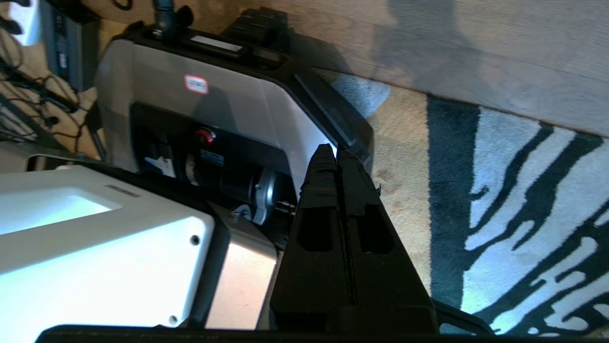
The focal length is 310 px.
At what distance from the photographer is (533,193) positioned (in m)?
0.61

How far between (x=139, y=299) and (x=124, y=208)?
0.09 meters

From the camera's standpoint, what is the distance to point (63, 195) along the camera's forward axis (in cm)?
28.5

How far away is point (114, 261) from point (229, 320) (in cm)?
13.7

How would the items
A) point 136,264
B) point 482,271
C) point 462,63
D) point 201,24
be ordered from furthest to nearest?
point 482,271, point 201,24, point 462,63, point 136,264

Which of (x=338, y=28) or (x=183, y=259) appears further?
(x=338, y=28)

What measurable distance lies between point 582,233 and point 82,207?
0.86 meters

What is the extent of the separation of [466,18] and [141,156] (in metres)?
0.61

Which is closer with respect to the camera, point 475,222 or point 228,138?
point 228,138

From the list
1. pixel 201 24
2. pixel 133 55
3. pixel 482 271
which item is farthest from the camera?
pixel 482 271

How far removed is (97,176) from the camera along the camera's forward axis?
1.148 feet

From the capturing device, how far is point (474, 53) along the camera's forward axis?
49.3cm

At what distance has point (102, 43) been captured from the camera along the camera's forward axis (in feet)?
2.40

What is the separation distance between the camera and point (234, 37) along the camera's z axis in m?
0.47

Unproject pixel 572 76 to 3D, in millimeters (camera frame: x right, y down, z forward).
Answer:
(412, -147, 469)

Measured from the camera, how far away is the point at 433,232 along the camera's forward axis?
76.5 cm

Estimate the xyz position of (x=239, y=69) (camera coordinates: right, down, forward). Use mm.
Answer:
(-80, -123, 368)

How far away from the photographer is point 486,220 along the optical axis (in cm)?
68.9

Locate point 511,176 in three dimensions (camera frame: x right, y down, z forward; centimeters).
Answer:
(40.6, 0.8, 60.0)

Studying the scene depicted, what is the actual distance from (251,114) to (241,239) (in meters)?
0.17

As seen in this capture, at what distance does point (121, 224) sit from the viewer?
0.26 metres

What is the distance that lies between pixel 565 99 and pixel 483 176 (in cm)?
19.2
